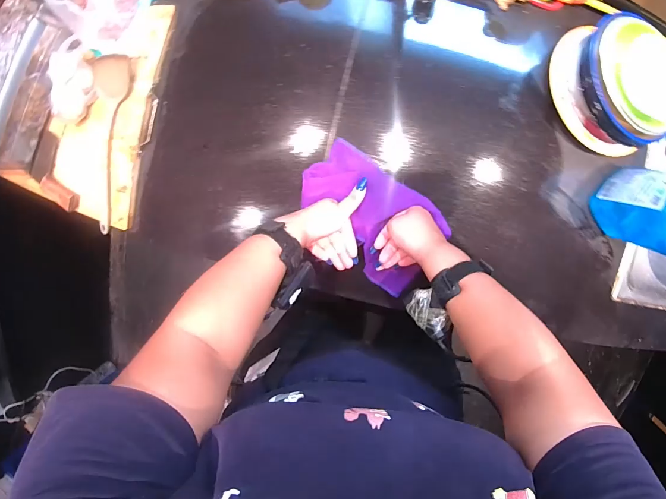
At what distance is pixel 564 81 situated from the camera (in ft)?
1.311

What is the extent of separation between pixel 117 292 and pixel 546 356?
1.702m

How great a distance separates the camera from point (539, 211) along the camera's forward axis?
1.585ft

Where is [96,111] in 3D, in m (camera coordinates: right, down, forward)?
(-0.434, -0.232, 0.523)

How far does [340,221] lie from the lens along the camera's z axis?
1.557 feet

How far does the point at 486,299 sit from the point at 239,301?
247mm

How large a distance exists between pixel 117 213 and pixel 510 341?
620 millimetres

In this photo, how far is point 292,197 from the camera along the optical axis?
543 mm

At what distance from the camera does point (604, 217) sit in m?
0.435

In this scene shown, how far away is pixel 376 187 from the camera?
1.613 ft

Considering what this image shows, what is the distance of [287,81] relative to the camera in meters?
0.505

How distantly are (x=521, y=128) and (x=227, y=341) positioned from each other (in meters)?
0.486

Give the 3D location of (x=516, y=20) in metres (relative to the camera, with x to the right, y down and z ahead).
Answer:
(0.285, -0.359, 0.441)

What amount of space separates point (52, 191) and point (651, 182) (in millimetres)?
977

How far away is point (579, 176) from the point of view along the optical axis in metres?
0.462

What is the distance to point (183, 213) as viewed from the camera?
0.577 metres

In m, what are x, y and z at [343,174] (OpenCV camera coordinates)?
(0.014, -0.102, 0.490)
